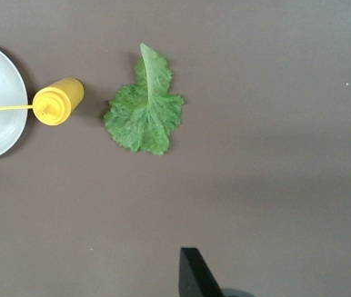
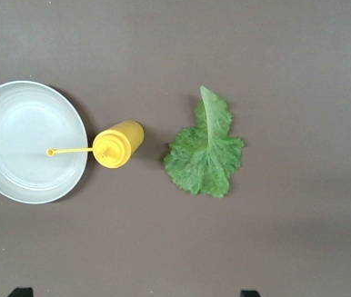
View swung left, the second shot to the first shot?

no

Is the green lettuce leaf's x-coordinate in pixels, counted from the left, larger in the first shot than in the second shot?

no

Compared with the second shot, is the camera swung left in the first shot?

no

